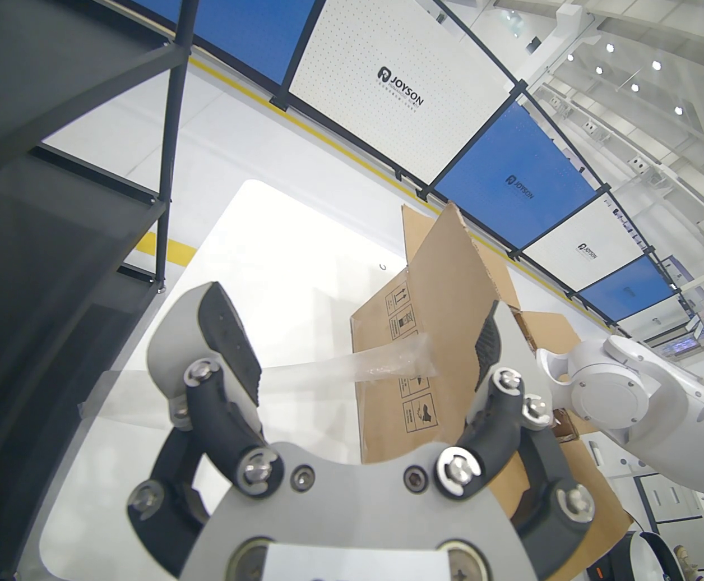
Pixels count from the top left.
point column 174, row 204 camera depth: 1132 millimeters
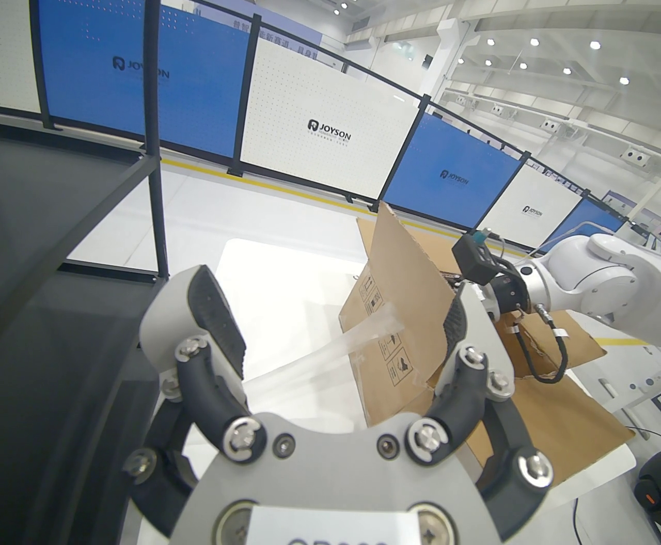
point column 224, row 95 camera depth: 1865 millimeters
